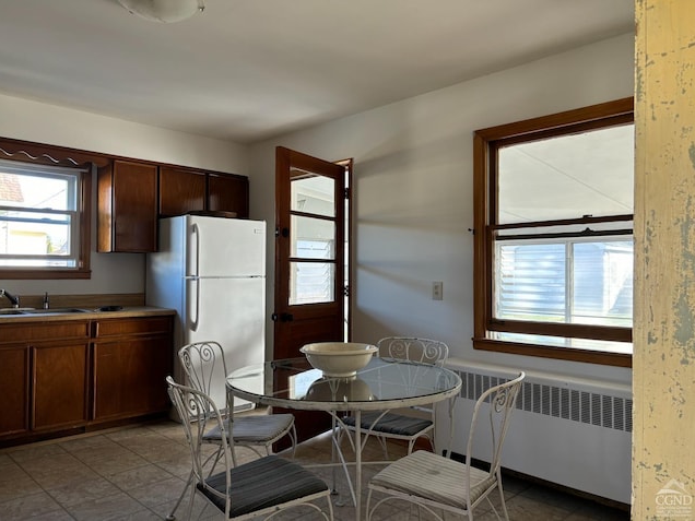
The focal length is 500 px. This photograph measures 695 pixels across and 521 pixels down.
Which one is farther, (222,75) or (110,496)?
(222,75)

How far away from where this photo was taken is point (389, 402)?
6.14 ft

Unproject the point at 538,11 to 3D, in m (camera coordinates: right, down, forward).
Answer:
(0.92, -1.20, 2.41)

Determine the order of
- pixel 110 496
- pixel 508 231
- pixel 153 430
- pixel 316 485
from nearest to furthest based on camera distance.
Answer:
pixel 316 485 → pixel 110 496 → pixel 508 231 → pixel 153 430

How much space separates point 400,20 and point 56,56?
80.3 inches

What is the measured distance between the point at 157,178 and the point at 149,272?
833 mm

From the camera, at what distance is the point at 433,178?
348 cm

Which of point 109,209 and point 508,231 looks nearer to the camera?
point 508,231

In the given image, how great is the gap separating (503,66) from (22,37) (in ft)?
9.02

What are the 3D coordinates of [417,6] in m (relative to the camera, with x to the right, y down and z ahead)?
(0.34, -1.21, 2.38)

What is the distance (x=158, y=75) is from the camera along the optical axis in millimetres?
3242

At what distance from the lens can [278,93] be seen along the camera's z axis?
355 cm

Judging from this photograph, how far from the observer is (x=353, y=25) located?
8.45 feet

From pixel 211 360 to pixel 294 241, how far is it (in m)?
1.24

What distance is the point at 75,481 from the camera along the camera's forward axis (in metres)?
2.85

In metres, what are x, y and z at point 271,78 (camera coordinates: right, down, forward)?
(-0.50, -1.20, 3.27)

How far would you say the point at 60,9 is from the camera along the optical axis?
95.0 inches

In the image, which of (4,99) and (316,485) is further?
(4,99)

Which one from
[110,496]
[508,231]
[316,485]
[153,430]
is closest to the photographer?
[316,485]

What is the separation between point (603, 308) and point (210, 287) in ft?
9.26

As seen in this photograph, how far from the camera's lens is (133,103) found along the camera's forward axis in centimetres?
378

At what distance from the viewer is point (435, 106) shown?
3.49 meters

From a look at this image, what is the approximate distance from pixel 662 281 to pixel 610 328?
2.44 metres
